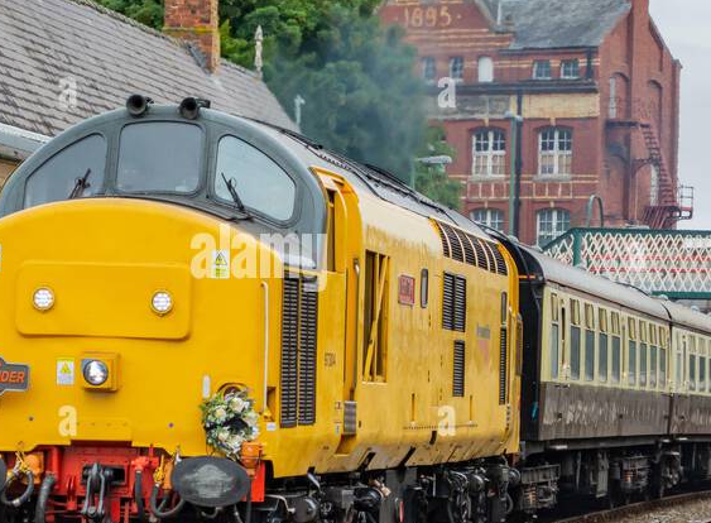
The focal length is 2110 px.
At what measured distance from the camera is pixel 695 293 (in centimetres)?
5663

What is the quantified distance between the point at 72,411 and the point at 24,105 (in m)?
17.5

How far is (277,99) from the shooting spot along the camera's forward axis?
49.4m

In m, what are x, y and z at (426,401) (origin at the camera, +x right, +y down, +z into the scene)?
(0.57, 1.13, 17.11)

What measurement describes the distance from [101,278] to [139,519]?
1606mm

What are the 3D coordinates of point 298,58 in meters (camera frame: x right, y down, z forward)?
(-1.36, -4.85, 50.57)

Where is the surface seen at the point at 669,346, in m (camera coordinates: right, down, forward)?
(4.85, 1.32, 32.76)

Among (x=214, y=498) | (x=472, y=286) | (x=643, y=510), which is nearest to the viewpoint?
(x=214, y=498)

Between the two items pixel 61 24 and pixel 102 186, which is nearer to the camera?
pixel 102 186

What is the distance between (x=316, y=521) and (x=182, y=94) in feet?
82.4

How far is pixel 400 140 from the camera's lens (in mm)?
53112

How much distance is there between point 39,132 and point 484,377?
1213 centimetres

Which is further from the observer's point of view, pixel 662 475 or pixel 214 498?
pixel 662 475

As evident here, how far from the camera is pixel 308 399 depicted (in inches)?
559

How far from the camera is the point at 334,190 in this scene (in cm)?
1452

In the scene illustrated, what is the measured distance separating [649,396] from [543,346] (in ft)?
28.6

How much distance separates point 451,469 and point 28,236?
6.50 m

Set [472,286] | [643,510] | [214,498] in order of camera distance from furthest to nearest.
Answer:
1. [643,510]
2. [472,286]
3. [214,498]

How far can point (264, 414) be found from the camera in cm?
1355

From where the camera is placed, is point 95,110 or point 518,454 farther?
point 95,110

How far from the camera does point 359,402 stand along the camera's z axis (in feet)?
49.5

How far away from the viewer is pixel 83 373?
13.7m

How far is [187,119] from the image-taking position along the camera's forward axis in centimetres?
1471
